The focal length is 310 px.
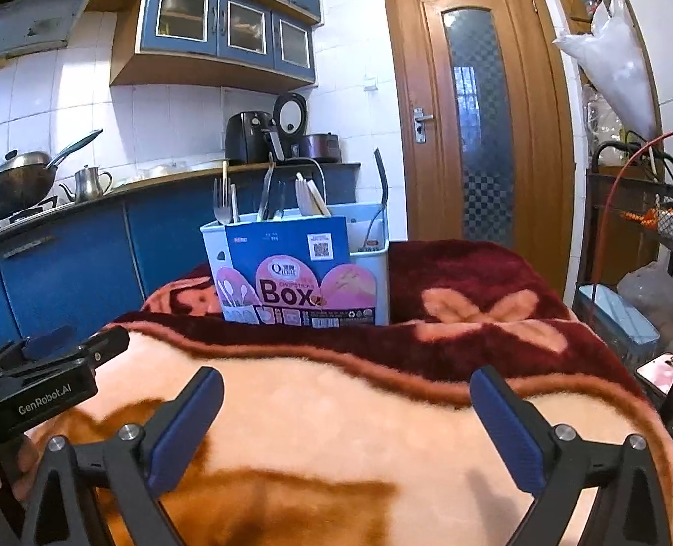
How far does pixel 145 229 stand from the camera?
0.691 meters

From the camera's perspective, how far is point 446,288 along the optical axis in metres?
0.343

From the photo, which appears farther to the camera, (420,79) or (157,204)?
(420,79)

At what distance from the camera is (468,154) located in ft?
4.205

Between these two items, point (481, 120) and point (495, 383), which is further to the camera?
point (481, 120)

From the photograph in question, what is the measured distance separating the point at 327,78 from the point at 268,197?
1587 millimetres

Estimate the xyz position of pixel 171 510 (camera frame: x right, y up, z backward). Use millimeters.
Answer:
(-87, -121, -103)

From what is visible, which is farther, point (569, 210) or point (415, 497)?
point (569, 210)

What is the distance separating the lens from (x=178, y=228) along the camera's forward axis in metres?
0.787

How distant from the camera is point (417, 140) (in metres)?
1.376

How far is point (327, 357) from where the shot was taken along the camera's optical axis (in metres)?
0.238

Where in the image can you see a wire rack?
(661, 216)

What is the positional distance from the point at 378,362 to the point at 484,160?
137.2 centimetres

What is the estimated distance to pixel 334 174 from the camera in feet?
4.750

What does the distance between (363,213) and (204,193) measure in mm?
712

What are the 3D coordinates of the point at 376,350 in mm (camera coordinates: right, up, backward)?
(32, -64, -242)

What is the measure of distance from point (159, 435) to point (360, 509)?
3.92 inches

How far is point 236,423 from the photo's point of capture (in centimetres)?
17.2
